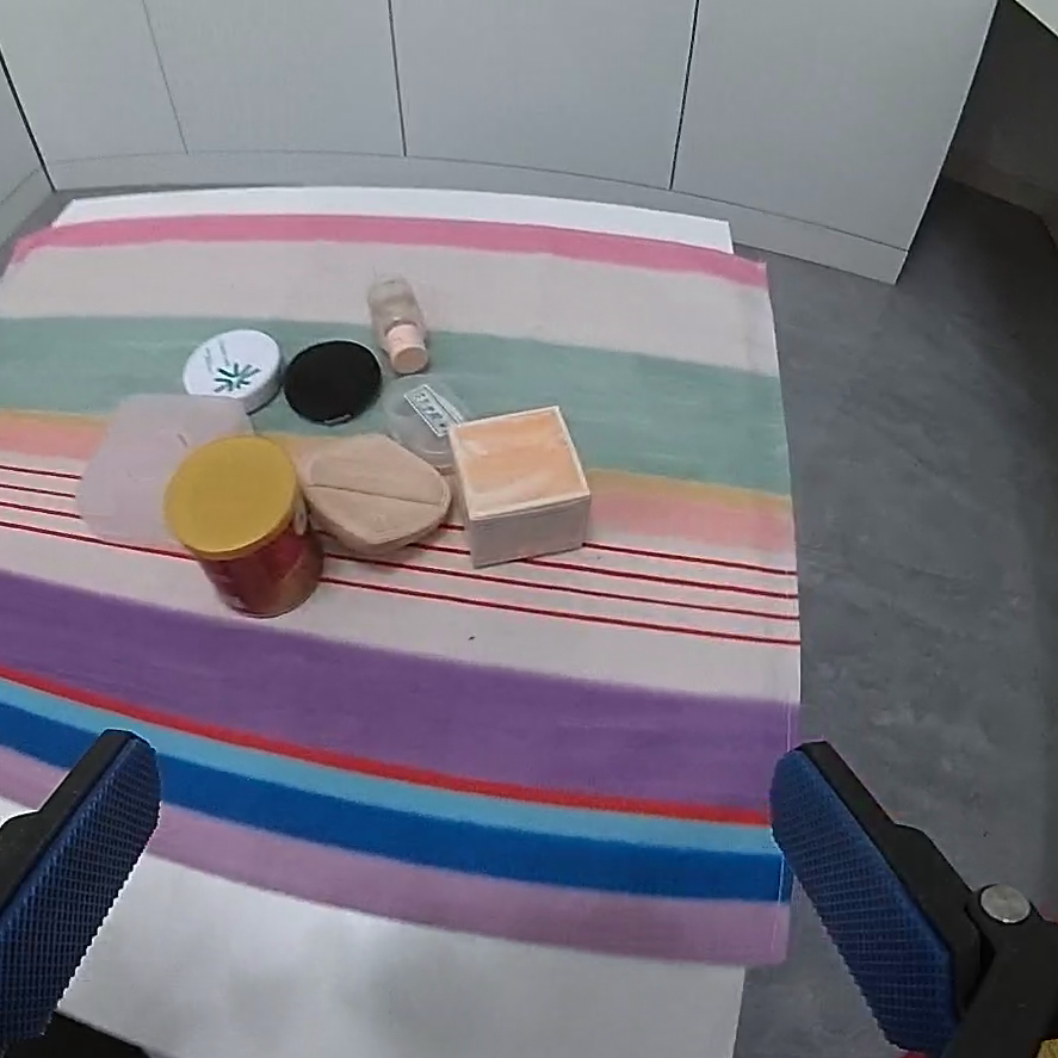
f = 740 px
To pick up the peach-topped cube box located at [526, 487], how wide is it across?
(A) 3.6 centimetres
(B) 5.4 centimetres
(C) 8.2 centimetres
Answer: (B)
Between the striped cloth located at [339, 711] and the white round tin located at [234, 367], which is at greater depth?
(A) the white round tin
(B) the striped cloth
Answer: (A)
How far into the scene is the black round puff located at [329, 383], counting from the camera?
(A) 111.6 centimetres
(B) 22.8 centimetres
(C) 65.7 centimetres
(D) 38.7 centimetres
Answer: (D)
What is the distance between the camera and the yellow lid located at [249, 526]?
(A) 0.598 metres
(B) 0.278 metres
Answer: (B)
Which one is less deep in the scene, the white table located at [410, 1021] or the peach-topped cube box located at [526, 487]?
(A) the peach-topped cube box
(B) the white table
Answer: (B)
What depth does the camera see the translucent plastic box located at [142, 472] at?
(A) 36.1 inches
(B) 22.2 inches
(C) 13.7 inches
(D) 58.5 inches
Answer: (C)
